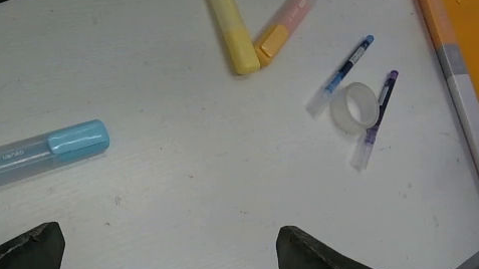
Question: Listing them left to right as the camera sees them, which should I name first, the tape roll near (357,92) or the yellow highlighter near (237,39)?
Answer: the yellow highlighter

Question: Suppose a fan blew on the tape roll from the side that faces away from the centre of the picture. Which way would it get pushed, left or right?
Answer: left

